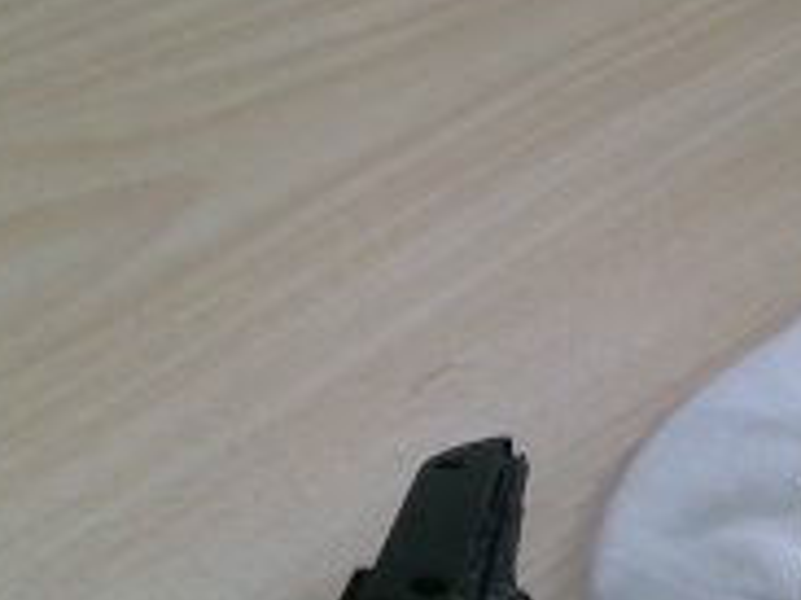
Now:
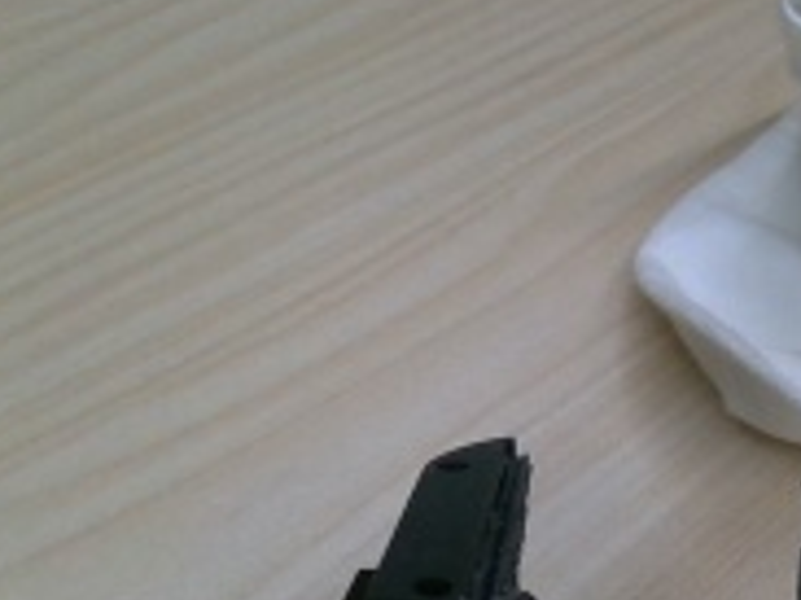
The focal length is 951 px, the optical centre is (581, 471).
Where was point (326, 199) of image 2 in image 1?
out of view
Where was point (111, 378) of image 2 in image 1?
[276, 9]
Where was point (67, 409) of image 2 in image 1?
[242, 28]
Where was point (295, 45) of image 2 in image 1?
out of view
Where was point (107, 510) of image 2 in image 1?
[282, 95]
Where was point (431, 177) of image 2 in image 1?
out of view
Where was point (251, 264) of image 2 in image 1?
out of view
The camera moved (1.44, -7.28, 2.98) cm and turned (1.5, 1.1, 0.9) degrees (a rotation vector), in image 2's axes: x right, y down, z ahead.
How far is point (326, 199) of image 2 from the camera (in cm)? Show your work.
In image 1: out of view, so can't triangulate
Depth by eye ≈ 19.7 cm
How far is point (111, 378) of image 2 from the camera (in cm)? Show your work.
In image 1: (276, 9)
Lens distortion: small
With the camera's turn undone = (276, 9) rotated by (-1.5, -1.1, -0.9) degrees = (253, 41)
Disparity in y = 41 - 378 = -337 px
Pixels from centre = 41 - 471 = -430 px
Depth = (focal length * move down - pixels from centre * move ahead) / disparity = (951 * (-7.28) - (-430) * 2.98) / (-337) = (-6923.28 - (-1281.4)) / (-337) = -5641.88 / (-337) = 16.7 cm
